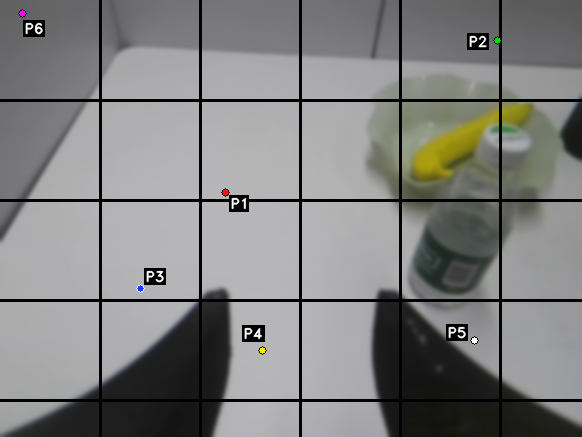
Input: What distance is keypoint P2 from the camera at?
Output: 672 mm
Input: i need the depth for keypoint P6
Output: 450 mm
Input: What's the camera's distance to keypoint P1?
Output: 483 mm
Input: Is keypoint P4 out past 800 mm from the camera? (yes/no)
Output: no
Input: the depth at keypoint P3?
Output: 399 mm
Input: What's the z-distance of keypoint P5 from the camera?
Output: 376 mm
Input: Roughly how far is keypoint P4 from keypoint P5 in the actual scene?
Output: 177 mm
